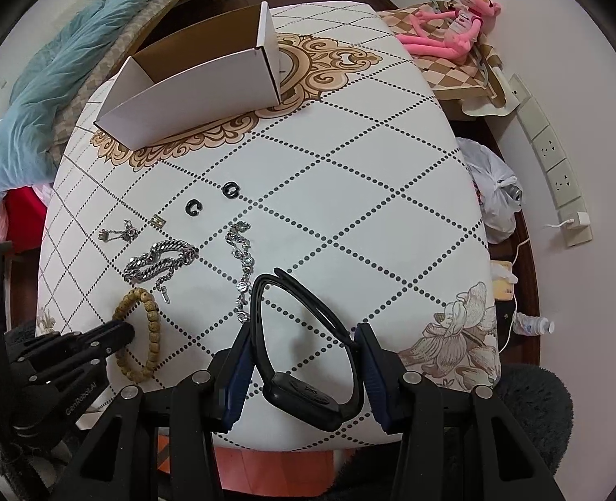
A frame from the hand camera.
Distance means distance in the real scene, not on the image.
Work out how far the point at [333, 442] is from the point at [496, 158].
Close to 0.660 metres.
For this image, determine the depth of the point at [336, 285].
About 0.166 metres from the camera.
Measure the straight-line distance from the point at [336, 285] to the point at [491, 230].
Around 0.550 metres, point to point.
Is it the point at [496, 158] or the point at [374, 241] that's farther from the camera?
That's the point at [496, 158].
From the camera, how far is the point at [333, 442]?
Depth: 0.139 metres.
